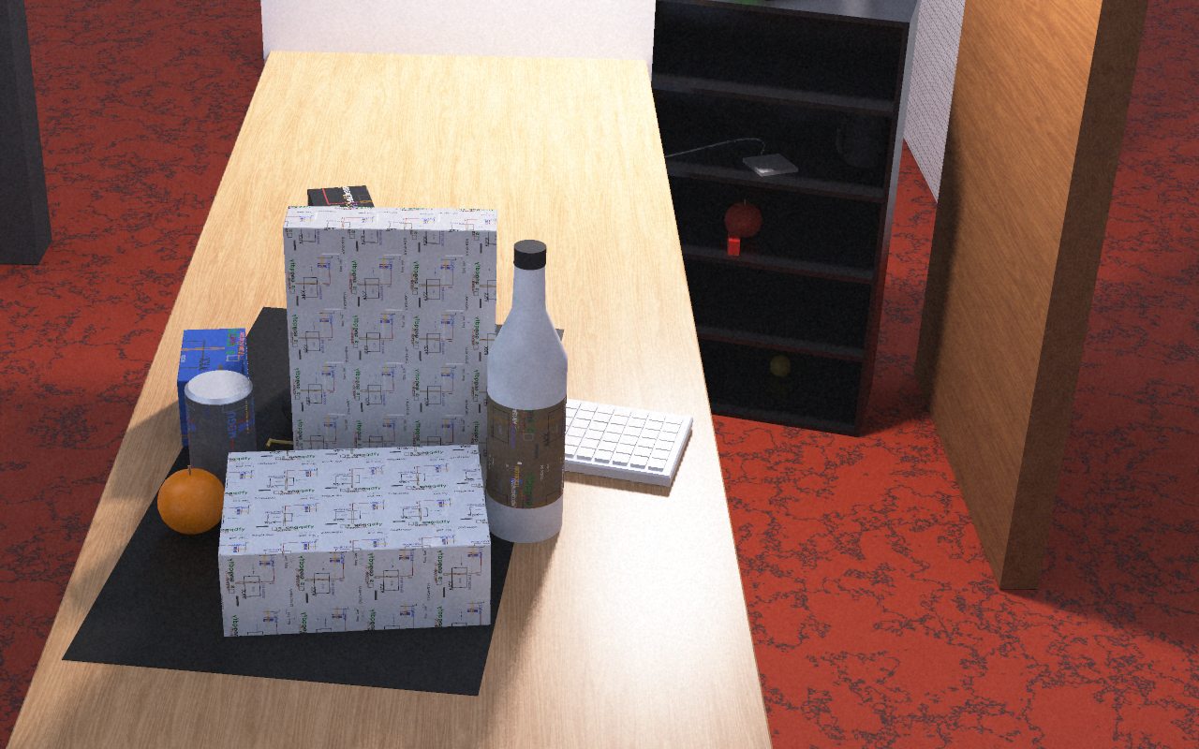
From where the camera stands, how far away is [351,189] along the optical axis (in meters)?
1.96

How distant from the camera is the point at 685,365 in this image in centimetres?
210.3

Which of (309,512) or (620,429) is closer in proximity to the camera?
(309,512)

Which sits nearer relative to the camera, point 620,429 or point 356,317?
point 356,317

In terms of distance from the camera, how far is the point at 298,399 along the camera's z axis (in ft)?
5.77

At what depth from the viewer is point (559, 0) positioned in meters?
3.00

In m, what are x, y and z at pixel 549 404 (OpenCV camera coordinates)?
(-0.047, 0.029, 1.700)

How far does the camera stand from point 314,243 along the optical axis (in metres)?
1.68

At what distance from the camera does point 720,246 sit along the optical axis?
3.43 m

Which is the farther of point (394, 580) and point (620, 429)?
point (620, 429)

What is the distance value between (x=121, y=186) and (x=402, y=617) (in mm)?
3038

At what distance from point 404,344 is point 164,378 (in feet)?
1.38

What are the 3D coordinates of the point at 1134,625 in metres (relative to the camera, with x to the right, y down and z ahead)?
(0.882, 0.415, 2.981)

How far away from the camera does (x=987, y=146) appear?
3170 millimetres

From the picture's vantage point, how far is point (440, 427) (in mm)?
1782

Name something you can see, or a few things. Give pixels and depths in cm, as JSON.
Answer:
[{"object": "box", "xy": [390, 325], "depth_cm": 172.6}, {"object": "bottle", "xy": [526, 410], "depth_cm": 169.5}]

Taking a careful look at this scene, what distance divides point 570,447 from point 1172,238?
289.6 cm

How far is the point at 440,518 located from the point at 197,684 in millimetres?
258
